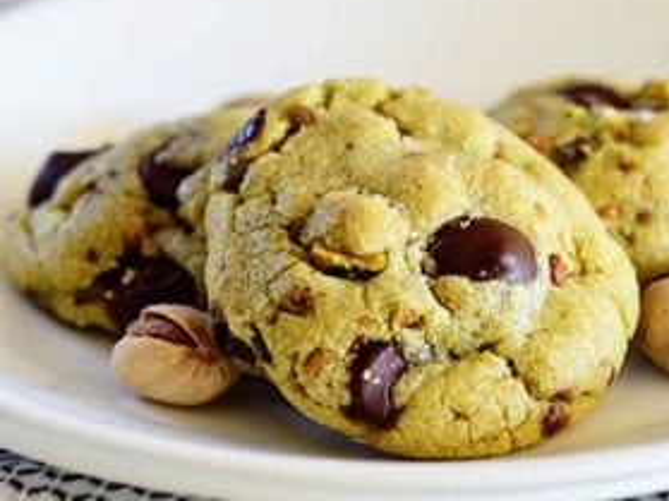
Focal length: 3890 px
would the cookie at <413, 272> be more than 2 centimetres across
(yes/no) Yes
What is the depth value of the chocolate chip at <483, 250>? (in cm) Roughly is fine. 48
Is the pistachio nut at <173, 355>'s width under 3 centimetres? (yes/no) Yes
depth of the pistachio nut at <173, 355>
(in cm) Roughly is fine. 48
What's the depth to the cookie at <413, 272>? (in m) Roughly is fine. 0.48
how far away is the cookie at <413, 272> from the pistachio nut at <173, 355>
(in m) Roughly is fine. 0.03
